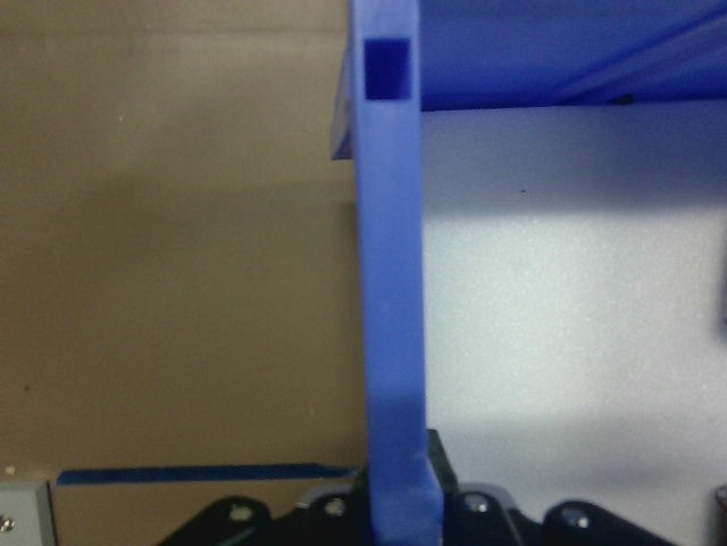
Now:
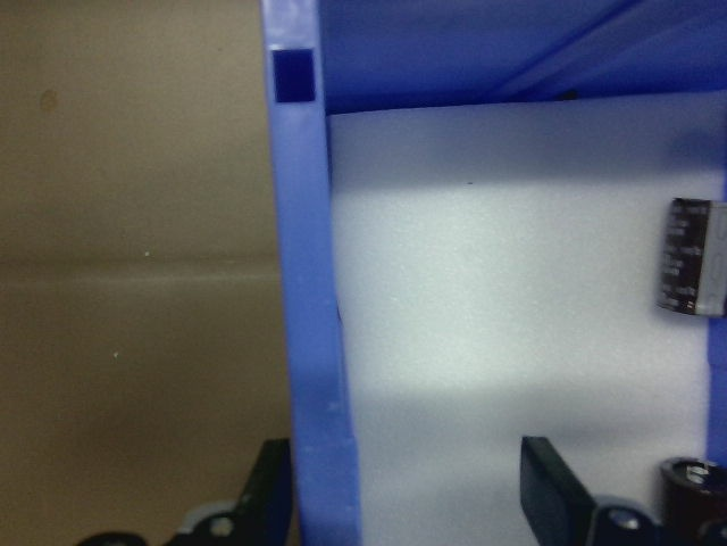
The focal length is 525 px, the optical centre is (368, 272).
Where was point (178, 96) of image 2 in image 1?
out of view
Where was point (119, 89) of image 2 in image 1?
out of view
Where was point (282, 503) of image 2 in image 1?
on the gripper
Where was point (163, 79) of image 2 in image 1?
out of view
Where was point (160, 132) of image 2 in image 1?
out of view
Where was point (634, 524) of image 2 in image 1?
on the gripper
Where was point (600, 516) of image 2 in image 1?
on the gripper
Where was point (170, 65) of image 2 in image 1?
out of view
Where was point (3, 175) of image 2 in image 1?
out of view
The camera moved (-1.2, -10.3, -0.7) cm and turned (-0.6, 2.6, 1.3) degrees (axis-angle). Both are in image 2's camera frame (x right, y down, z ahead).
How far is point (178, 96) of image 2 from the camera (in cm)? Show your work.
Match in image 1: out of view, so can't triangulate
Estimated depth: about 24.2 cm
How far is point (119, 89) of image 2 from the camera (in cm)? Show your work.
Match in image 1: out of view, so can't triangulate
Estimated depth: about 24.0 cm
